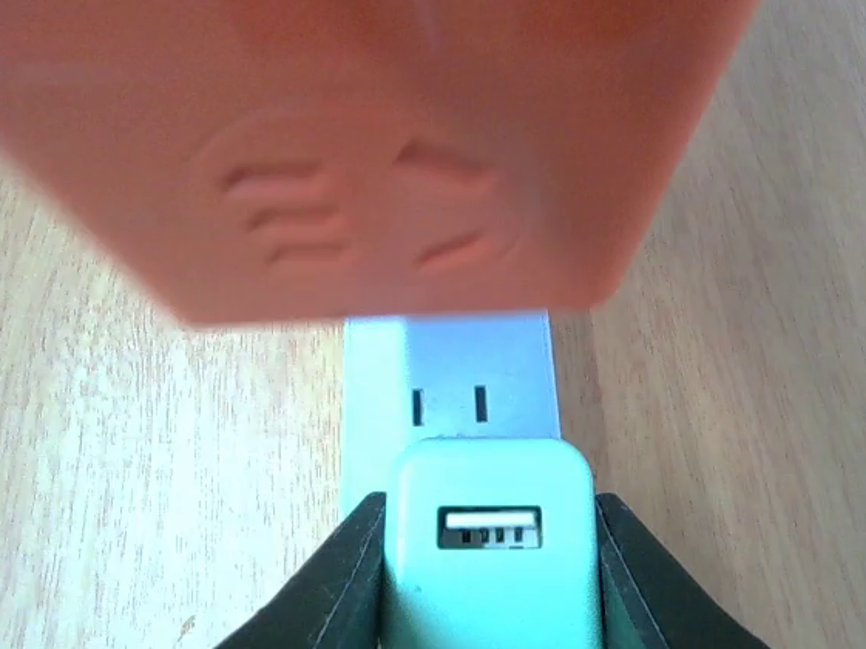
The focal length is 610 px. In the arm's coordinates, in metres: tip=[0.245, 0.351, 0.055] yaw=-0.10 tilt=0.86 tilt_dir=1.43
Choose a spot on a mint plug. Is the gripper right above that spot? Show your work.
Mint plug: at (491, 485)
Where the gripper would land: (490, 526)
Offset right in the picture ≈ -0.001 m
Offset up in the picture ≈ 0.003 m
Picture right, in the arm's axes = (cos(yaw), sin(yaw)) = (cos(-0.10), sin(-0.10)) = (0.995, -0.100)
Picture up, in the arm's axes = (-sin(yaw), cos(yaw)) = (0.100, 0.995)
Move = offset right · picture right + offset up · picture up = -0.001 · (0.995, -0.100) + 0.003 · (0.100, 0.995) = (-0.001, 0.003) m
Target = tip + move = (0.245, 0.351) + (-0.001, 0.003) = (0.244, 0.354) m
Length of the move = √((-0.001)² + 0.003²) = 0.003 m
Lined up (within 0.02 m)? 0.003 < 0.02, so yes
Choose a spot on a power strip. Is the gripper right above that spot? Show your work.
Power strip: at (445, 362)
Where the gripper would land: (490, 526)
Offset right in the picture ≈ -0.008 m
Offset up in the picture ≈ 0.033 m
Picture right, in the arm's axes = (cos(yaw), sin(yaw)) = (cos(-0.10), sin(-0.10)) = (0.995, -0.100)
Picture up, in the arm's axes = (-sin(yaw), cos(yaw)) = (0.100, 0.995)
Move = offset right · picture right + offset up · picture up = -0.008 · (0.995, -0.100) + 0.033 · (0.100, 0.995) = (-0.005, 0.034) m
Target = tip + move = (0.245, 0.351) + (-0.005, 0.034) = (0.240, 0.385) m
Length of the move = √((-0.005)² + 0.034²) = 0.034 m
Lined up (within 0.02 m)? 0.034 ≥ 0.02, so no
